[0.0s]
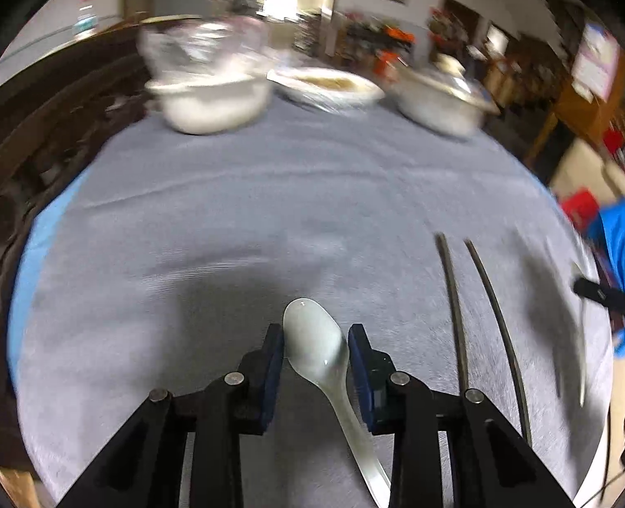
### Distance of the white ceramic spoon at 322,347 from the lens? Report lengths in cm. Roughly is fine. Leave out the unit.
12

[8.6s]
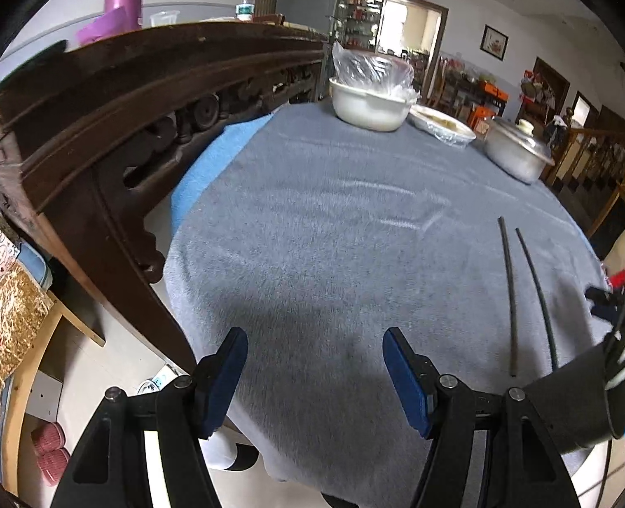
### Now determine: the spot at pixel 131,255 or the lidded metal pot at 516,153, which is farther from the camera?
lidded metal pot at 516,153

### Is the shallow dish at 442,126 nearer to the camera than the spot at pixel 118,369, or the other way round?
shallow dish at 442,126

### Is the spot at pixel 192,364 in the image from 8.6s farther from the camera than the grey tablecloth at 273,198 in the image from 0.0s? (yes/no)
Yes.

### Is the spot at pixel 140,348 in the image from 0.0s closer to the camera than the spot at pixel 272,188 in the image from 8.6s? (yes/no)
Yes.

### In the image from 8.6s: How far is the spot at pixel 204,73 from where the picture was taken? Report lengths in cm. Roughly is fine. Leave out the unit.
26

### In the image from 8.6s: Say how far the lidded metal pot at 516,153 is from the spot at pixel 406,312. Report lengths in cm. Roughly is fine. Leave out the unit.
53

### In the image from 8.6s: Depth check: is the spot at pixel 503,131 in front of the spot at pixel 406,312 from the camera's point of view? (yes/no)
No.

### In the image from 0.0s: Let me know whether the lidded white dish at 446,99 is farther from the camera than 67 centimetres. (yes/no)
No.

